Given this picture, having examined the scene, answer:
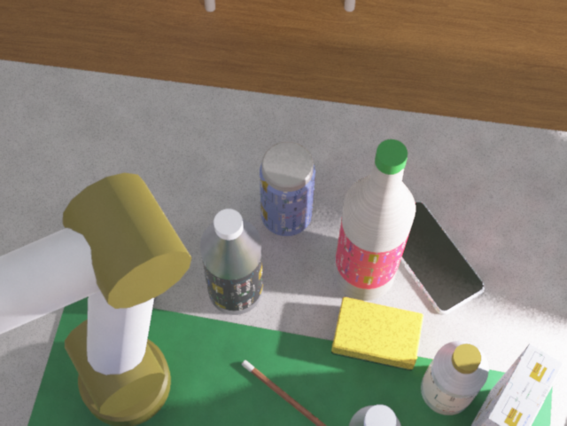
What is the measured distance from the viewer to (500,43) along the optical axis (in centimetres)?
242.6

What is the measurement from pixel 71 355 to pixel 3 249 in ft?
0.774

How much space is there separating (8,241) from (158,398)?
296mm

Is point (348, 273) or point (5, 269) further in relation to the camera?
point (348, 273)

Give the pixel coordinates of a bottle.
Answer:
(454, 377)

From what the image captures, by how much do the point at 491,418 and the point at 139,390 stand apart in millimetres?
368

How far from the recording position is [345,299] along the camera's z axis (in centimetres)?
108.2

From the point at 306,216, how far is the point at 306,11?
1.451m

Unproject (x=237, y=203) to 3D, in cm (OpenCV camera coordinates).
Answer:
(-5.9, -1.2, 117.4)

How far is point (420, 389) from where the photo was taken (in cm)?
106.7

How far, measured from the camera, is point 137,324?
2.791ft

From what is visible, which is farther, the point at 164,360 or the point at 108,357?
the point at 164,360

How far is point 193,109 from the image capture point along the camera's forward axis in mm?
1236

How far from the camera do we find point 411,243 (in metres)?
1.142

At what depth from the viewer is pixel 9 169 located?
119.3 cm

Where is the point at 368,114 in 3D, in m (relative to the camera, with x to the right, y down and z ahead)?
(0.115, -0.134, 1.235)

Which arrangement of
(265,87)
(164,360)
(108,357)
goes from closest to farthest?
(108,357) → (164,360) → (265,87)

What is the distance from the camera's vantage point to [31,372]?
107.4 cm
